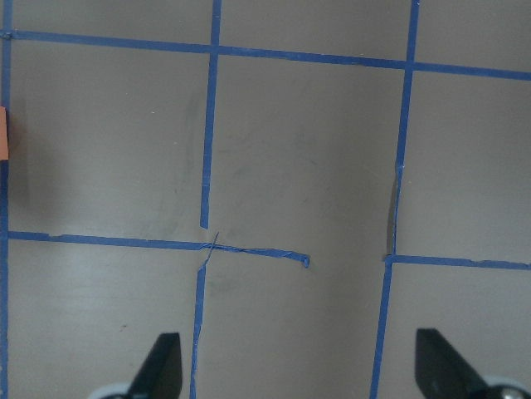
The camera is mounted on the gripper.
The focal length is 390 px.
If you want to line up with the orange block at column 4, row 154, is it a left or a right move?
left
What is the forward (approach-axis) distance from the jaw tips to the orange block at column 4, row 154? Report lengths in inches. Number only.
11.7
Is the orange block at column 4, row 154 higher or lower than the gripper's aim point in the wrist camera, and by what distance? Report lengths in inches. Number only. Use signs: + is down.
-3.2
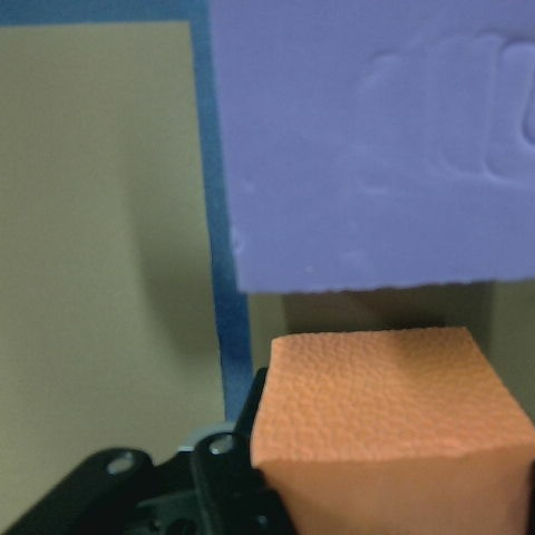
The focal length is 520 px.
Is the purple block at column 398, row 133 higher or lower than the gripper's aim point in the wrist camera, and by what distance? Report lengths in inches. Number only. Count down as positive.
-2.9
